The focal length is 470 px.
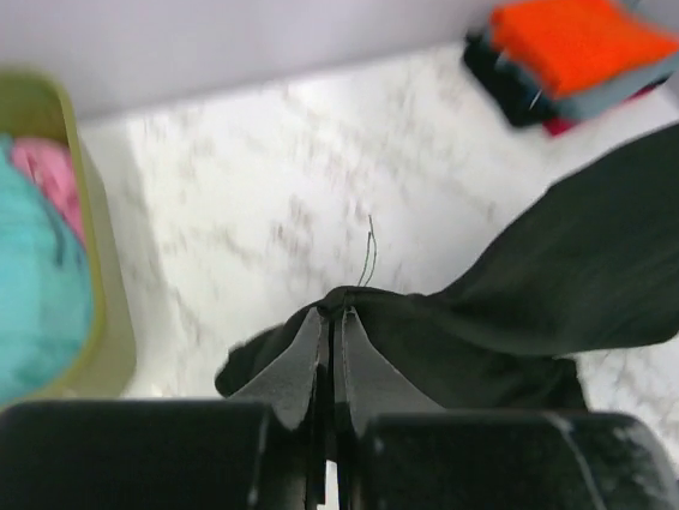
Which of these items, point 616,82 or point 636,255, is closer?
point 636,255

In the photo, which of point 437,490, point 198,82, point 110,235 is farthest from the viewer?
point 198,82

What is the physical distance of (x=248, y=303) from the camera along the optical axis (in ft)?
1.91

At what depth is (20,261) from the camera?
1.596 ft

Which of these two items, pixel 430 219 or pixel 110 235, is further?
pixel 430 219

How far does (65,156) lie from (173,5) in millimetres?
234

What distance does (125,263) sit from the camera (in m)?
0.59

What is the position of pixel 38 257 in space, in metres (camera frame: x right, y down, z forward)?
(-0.323, 0.002, 0.500)

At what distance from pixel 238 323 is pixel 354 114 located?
0.37m

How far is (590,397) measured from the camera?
21.71 inches

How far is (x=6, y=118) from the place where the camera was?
54.5 cm

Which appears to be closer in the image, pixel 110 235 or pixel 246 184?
pixel 110 235

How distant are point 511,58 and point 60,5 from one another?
0.62m

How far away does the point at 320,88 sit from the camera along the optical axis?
0.75 m

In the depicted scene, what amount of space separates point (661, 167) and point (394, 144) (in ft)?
1.57

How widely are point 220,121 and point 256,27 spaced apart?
14.4 centimetres

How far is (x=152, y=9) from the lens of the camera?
1.919 ft

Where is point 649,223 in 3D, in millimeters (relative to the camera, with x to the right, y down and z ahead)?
(172, -17, 259)

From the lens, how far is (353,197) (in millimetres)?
660

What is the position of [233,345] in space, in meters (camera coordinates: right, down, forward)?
(-0.126, 0.106, 0.556)

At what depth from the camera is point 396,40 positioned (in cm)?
77.0

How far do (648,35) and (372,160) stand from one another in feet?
1.46

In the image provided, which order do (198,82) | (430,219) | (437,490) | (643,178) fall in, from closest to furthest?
1. (437,490)
2. (643,178)
3. (430,219)
4. (198,82)
